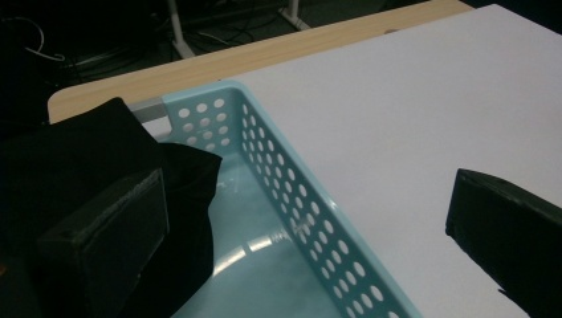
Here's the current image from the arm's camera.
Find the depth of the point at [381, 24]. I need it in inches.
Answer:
About 21.5 inches.
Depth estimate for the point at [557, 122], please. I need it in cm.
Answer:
That's 37.1 centimeters.
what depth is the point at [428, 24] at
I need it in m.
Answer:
0.512 meters, roughly.
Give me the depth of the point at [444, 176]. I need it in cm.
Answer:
Maybe 30.7 centimeters.
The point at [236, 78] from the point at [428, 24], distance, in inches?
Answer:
Close to 14.7 inches.
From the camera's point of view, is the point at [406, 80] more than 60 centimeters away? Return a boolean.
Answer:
False
